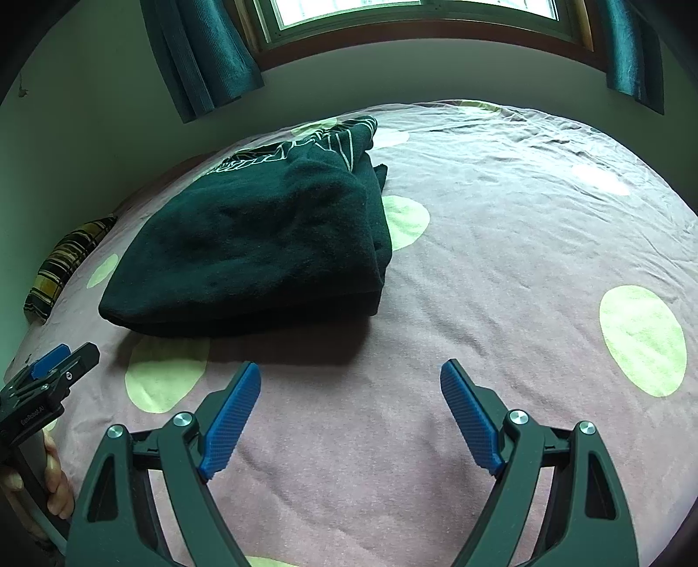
distance camera to the point at (x=222, y=231) (m):
0.156
depth at the point at (x=257, y=307) (m):
0.137
camera range to the point at (x=399, y=74) (m):
0.611
